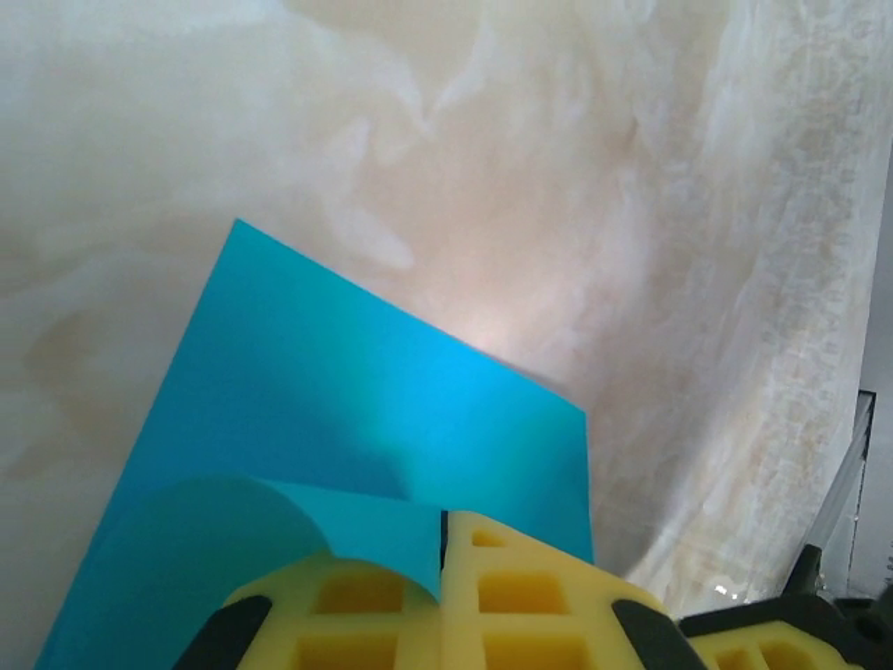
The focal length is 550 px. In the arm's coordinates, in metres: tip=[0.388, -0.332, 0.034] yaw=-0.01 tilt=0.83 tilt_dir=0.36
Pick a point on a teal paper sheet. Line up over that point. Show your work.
Teal paper sheet: at (302, 380)
Spot straight below the gripper: (384, 509)
Gap right in the image ≈ -0.017 m
Gap up in the image ≈ 0.029 m
Image right, in the arm's axes = (cos(yaw), sin(yaw)) = (cos(-0.01), sin(-0.01)) = (1.000, -0.010)
Image up, in the arm's axes = (-sin(yaw), cos(yaw)) = (0.010, 1.000)
Move = gap right × image right + gap up × image up = -0.017 × (1.000, -0.010) + 0.029 × (0.010, 1.000) = (-0.017, 0.029) m
New position = tip + move = (0.388, -0.332) + (-0.017, 0.029) = (0.371, -0.303) m
Length of the move = √((-0.017)² + 0.029²) = 0.034 m
Already lined up (within 0.02 m)? 0.034 ≥ 0.02, so no
